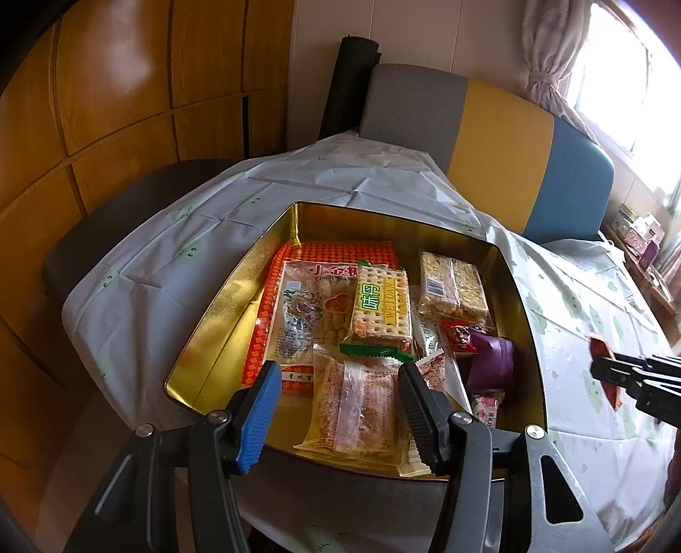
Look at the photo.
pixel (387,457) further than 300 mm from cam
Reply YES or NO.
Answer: NO
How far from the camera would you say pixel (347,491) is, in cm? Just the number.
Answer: 14.8
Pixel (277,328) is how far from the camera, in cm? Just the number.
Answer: 22.5
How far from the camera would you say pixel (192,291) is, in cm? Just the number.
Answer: 26.1
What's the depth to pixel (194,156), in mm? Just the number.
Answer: 743
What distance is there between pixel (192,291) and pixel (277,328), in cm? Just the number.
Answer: 12.0
